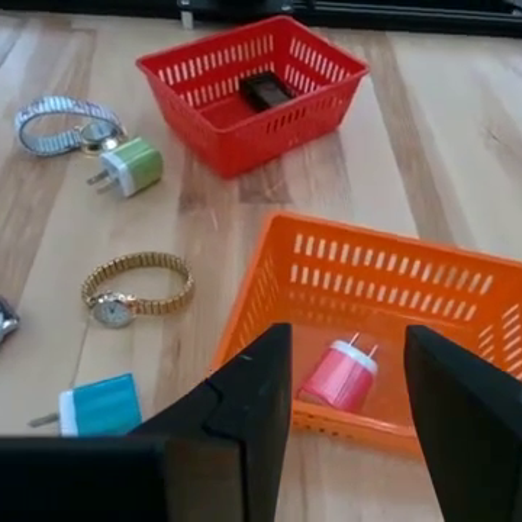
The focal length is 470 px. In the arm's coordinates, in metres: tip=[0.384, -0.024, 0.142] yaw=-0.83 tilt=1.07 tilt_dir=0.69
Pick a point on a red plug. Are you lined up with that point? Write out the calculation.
Red plug: at (338, 373)
Spot straight below the gripper: (295, 510)
Gap right in the picture ~ 0.019 m
Gap up in the picture ~ 0.057 m
Picture right, in the arm's axes = (cos(yaw), sin(yaw)) = (cos(-0.83), sin(-0.83)) = (0.675, -0.738)
Picture up, in the arm's axes = (-sin(yaw), cos(yaw)) = (0.738, 0.675)
Move = gap right * picture right + gap up * picture up = 0.019 * (0.675, -0.738) + 0.057 * (0.738, 0.675) = (0.055, 0.024) m
Target = tip + move = (0.384, -0.024) + (0.055, 0.024) = (0.439, 0.000) m
Distance to move = sqrt(0.055**2 + 0.024**2) = 0.060 m
Lined up (within 0.02 m)? 0.060 >= 0.02, so no
